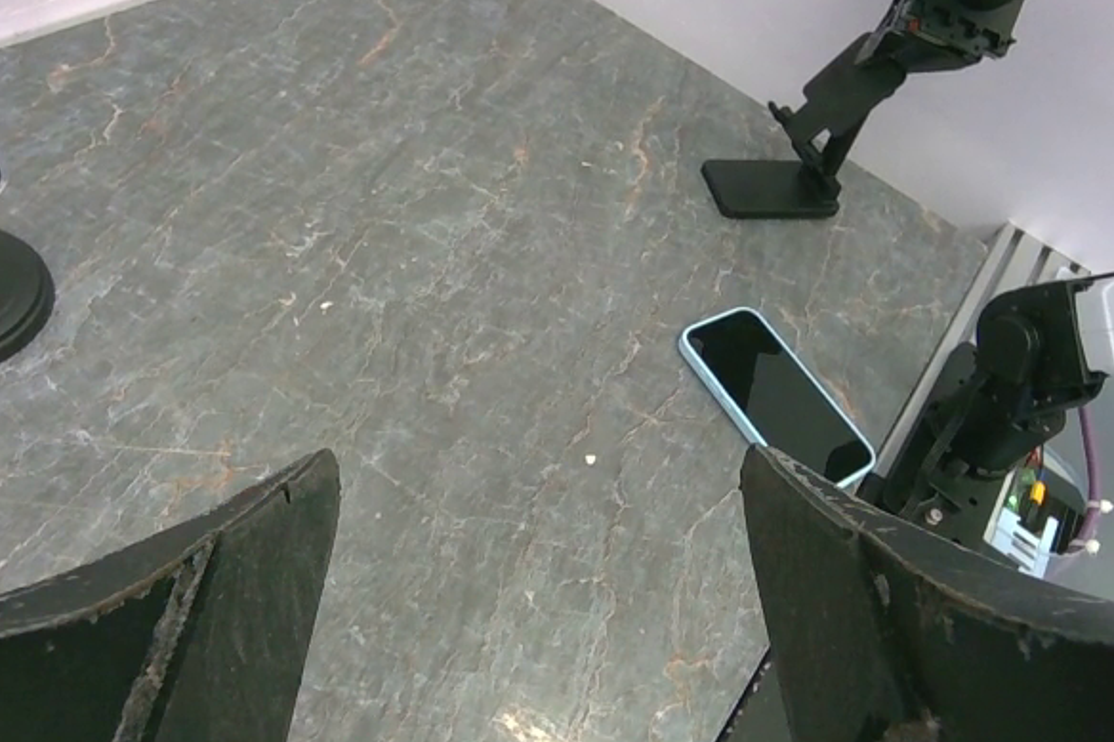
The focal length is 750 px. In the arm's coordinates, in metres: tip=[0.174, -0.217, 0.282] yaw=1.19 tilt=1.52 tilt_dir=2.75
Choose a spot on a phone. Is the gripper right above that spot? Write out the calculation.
Phone: at (781, 409)
Spot straight below the gripper: (438, 738)
Gap right in the picture ≈ 0.218 m
Gap up in the picture ≈ 0.213 m
Picture right, in the arm's axes = (cos(yaw), sin(yaw)) = (cos(1.19), sin(1.19)) = (0.372, 0.928)
Picture up, in the arm's axes = (-sin(yaw), cos(yaw)) = (-0.928, 0.372)
Move = gap right * picture right + gap up * picture up = 0.218 * (0.372, 0.928) + 0.213 * (-0.928, 0.372) = (-0.117, 0.282) m
Target = tip + move = (0.174, -0.217) + (-0.117, 0.282) = (0.057, 0.065) m
Length of the move = sqrt((-0.117)^2 + 0.282^2) = 0.305 m
Lined up (within 0.02 m)? 0.305 >= 0.02, so no
